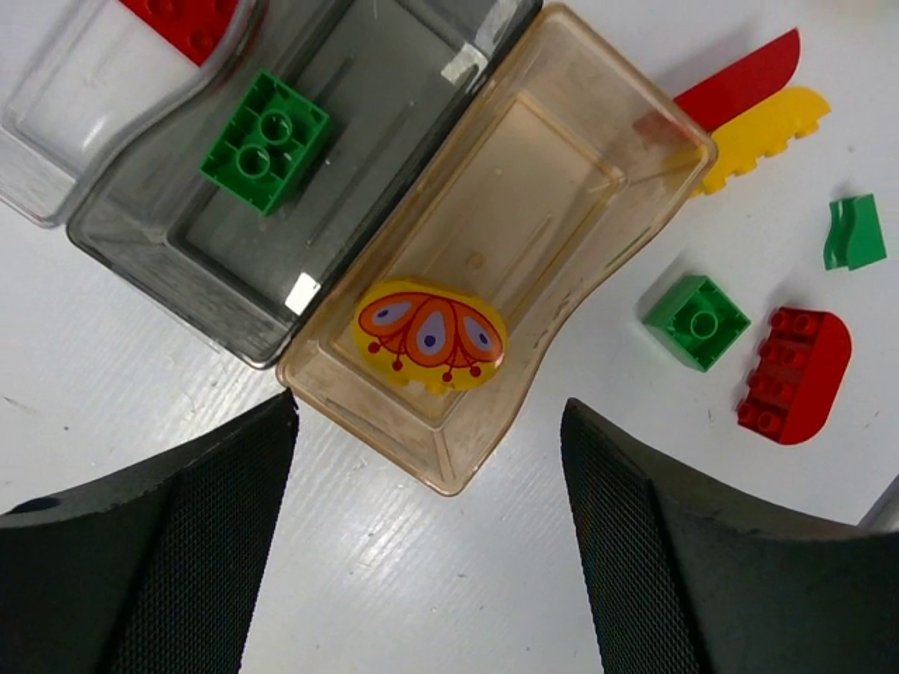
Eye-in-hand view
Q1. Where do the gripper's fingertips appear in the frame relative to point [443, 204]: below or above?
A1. below

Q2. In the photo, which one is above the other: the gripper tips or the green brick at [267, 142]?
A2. the green brick at [267, 142]

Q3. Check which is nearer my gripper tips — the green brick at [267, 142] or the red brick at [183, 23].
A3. the green brick

